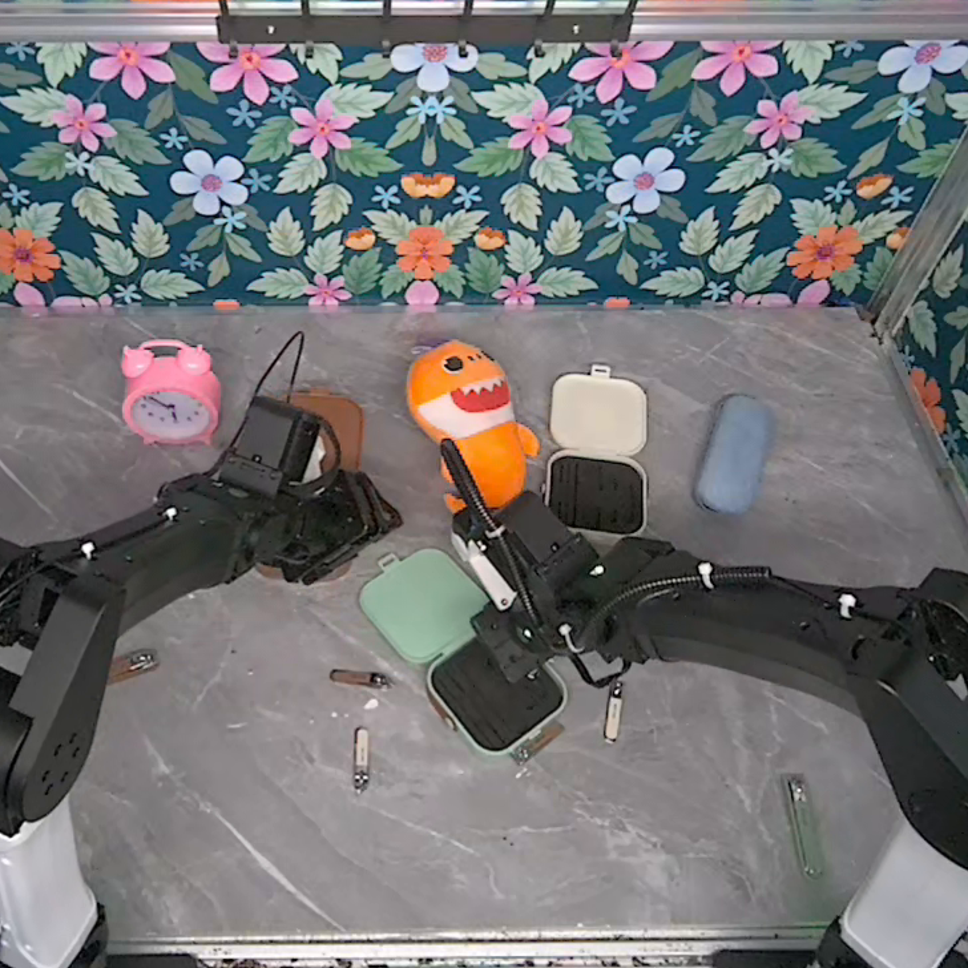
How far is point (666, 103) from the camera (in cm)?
104.7
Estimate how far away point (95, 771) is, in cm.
86.8
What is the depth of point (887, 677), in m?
0.48
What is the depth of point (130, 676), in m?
0.92
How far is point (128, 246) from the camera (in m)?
1.19
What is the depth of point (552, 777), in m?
0.87
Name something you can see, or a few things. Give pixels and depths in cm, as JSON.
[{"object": "blue closed case", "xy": [739, 434], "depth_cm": 108.8}, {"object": "green nail file", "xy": [802, 815], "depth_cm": 83.7}, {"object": "cream open clipper case", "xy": [597, 418], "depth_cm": 111.3}]
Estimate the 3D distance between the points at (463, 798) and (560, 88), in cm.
71.2
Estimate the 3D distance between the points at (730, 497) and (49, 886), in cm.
74.9
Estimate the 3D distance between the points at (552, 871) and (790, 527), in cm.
44.8
